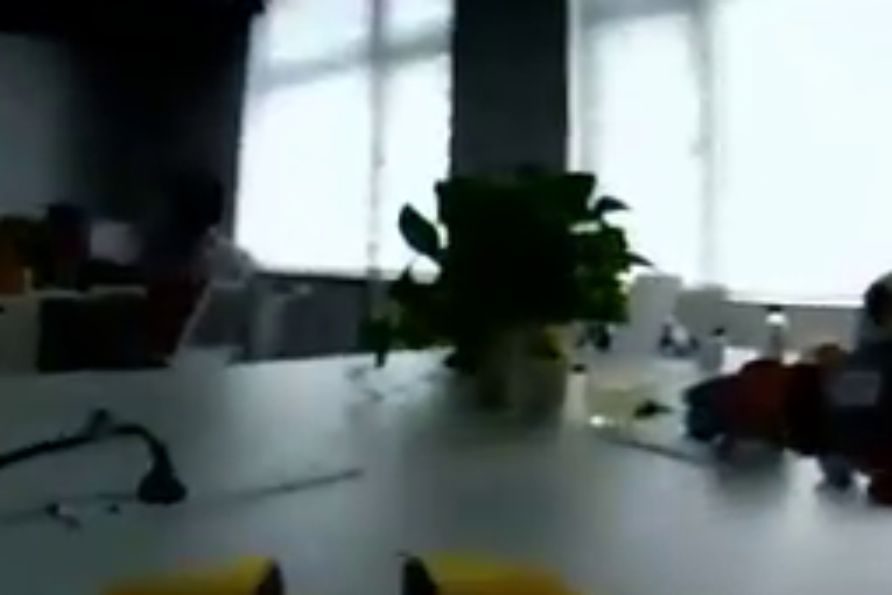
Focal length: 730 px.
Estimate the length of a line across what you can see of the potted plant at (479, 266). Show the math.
True size ≈ 36.0 cm
Endpoints: (403, 236), (614, 320)
Apparent size = √((614 - 403)² + (320 - 236)²) = 227 px
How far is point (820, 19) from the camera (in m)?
2.06
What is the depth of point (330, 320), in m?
3.51
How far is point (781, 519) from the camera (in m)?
0.51
